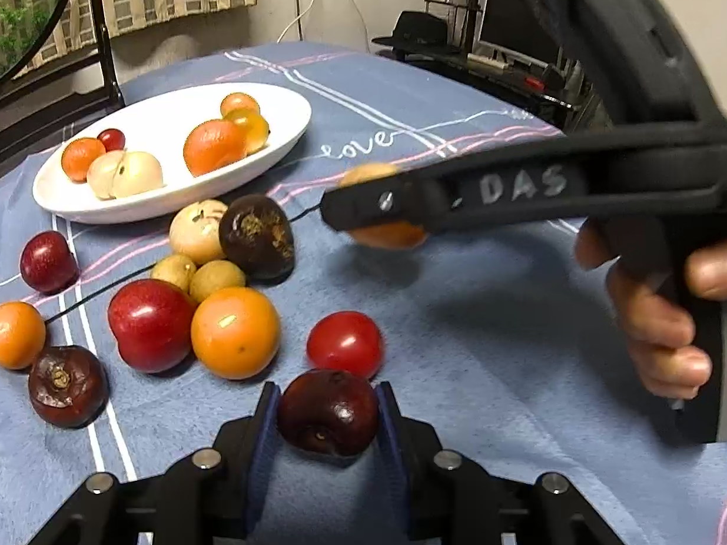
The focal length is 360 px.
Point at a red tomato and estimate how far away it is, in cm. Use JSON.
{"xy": [343, 342], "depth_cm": 13.9}
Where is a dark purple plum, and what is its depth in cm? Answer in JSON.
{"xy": [328, 419], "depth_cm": 10.6}
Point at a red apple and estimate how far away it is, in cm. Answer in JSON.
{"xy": [150, 325], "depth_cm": 13.4}
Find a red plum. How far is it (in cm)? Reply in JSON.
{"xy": [49, 262], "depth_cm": 17.1}
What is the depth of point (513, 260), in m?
0.197
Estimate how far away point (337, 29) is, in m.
1.059
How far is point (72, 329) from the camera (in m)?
0.169
